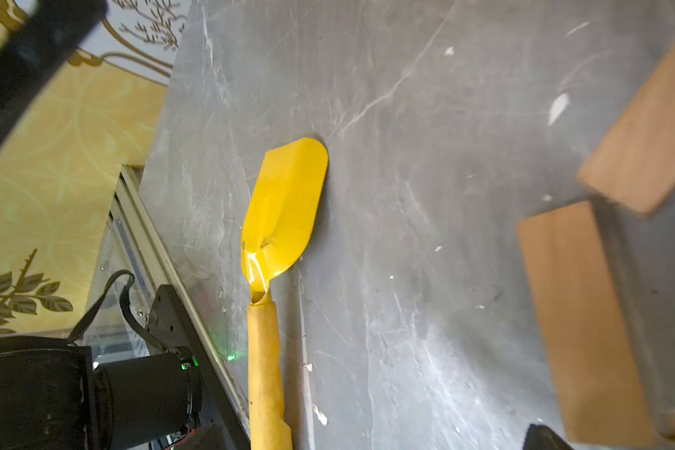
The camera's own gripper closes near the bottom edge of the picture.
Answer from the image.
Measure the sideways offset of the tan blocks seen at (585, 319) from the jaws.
right: 72 millimetres
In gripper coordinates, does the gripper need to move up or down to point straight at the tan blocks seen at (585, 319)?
up
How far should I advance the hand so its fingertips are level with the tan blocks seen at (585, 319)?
25 millimetres
